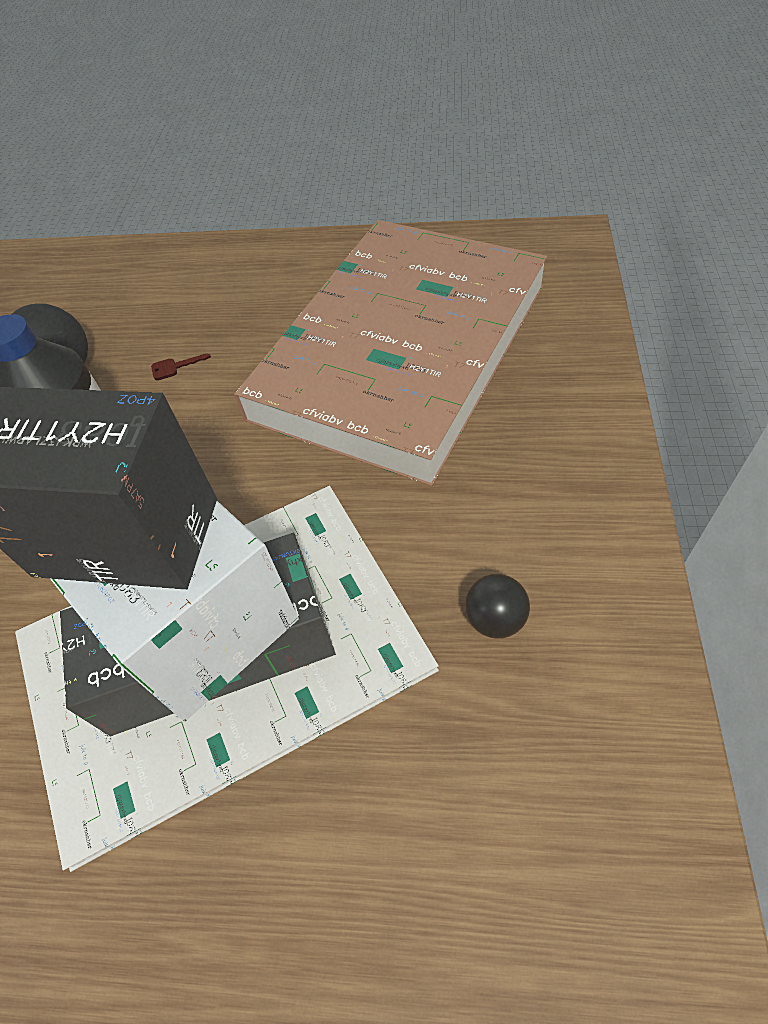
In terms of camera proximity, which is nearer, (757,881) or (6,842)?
(6,842)

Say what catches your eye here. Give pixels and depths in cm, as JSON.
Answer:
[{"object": "book", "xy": [396, 348], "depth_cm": 52.5}, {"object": "ball", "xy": [497, 606], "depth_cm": 38.5}]

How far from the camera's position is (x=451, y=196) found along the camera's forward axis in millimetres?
2262

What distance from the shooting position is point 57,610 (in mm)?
452

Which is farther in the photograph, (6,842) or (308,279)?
(308,279)

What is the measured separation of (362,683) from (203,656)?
117 millimetres

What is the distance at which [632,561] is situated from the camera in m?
0.44

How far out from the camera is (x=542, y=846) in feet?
1.14

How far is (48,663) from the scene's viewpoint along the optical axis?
42.1cm

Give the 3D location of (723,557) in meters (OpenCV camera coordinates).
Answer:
(0.548, 0.073, 1.052)

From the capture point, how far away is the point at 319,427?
1.629 ft

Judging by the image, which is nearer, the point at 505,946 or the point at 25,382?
the point at 505,946

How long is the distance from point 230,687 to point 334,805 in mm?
91

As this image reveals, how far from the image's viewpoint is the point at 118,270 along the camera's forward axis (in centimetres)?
67.2

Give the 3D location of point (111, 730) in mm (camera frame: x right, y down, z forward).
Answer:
(-160, 129, 383)

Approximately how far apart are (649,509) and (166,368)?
41.7 cm

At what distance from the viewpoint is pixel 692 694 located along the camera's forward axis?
0.38 m

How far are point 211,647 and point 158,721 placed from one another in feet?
0.38
